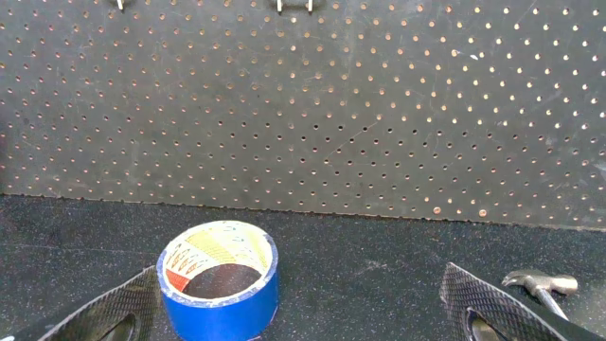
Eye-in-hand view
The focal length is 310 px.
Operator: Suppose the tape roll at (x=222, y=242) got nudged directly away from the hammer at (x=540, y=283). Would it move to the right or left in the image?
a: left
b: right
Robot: a
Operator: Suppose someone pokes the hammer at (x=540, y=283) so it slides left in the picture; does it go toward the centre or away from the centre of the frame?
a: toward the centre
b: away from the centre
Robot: a
